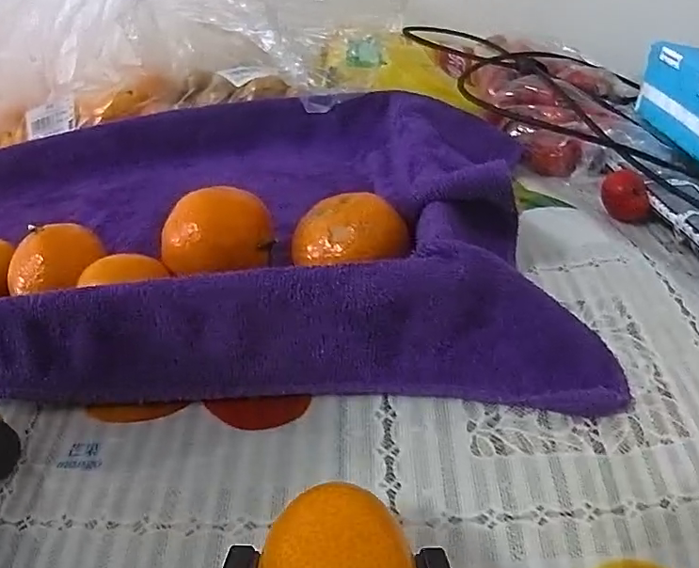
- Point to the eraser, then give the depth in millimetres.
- Not found
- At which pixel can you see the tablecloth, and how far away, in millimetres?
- (x=655, y=454), 152 mm
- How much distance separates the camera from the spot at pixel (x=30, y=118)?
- 409 mm
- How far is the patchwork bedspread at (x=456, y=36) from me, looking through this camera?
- Not in the image
